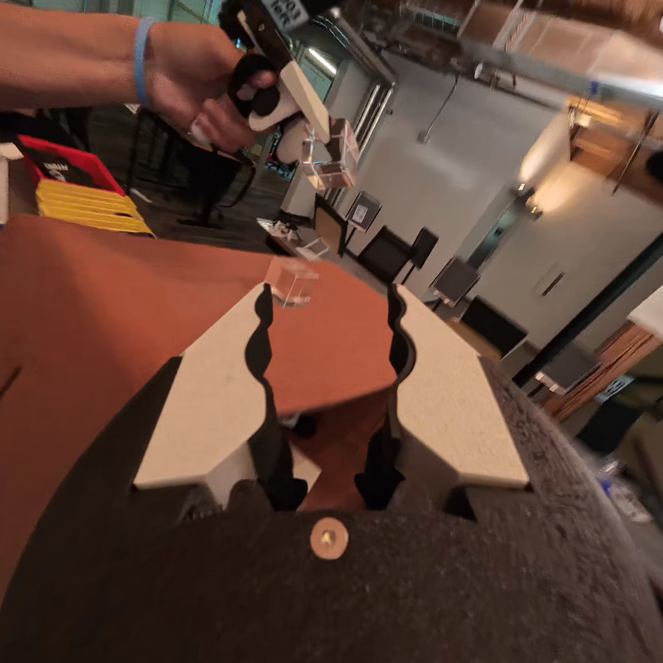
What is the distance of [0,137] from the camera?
125.3cm

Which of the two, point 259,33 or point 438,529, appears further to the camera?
point 259,33

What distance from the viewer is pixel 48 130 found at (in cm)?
237.3

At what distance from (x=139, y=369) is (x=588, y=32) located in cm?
349.0

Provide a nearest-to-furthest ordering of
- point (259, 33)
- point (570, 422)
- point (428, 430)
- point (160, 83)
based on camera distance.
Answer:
point (428, 430) < point (259, 33) < point (160, 83) < point (570, 422)

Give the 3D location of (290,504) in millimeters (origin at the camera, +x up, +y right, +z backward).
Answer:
(-245, -58, -461)

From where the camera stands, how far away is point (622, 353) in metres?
2.10

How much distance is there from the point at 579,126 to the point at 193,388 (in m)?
6.72

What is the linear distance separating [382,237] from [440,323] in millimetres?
3198

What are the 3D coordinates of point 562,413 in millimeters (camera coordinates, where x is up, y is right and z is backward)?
(-607, 1709, -2353)

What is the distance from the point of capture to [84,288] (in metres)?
0.19

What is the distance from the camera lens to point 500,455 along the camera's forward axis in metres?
0.07

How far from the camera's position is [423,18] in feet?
9.42

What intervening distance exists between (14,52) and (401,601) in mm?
418

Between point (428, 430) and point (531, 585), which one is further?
point (428, 430)

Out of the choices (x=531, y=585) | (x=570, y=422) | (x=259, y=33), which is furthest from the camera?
(x=570, y=422)

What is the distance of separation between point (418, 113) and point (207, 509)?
18.690ft

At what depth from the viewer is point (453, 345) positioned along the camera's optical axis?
95 mm

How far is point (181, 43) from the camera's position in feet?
0.86

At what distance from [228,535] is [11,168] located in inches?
75.20

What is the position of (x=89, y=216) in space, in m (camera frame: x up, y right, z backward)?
(0.421, -0.883, -1.150)

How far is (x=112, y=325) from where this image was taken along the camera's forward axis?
174 mm

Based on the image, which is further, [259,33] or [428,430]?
[259,33]
